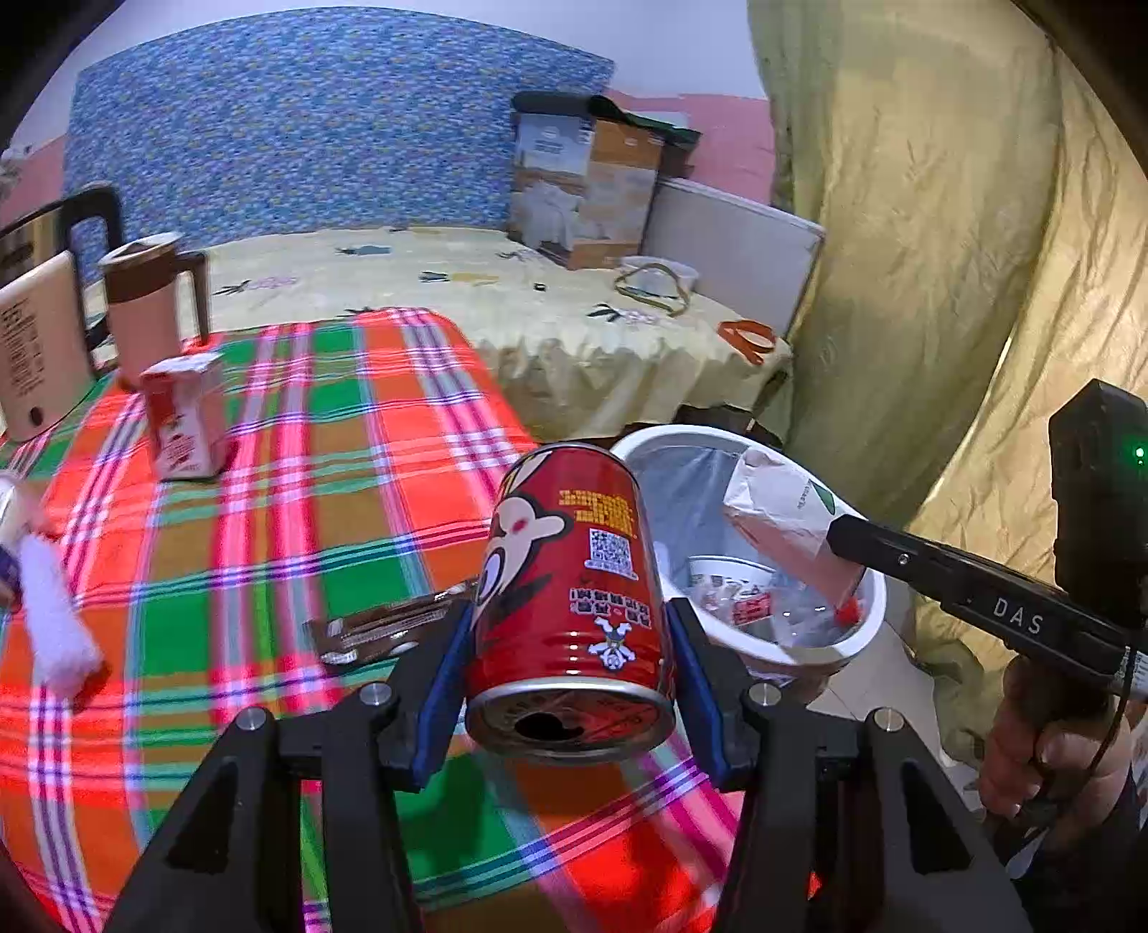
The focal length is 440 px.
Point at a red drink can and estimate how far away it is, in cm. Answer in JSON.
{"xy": [572, 669], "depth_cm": 8.0}
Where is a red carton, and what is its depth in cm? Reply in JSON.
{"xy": [197, 445], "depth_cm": 19.8}
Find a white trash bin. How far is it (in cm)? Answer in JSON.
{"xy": [683, 464], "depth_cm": 39.0}
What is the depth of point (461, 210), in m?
1.285
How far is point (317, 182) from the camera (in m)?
0.946
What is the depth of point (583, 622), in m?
0.088
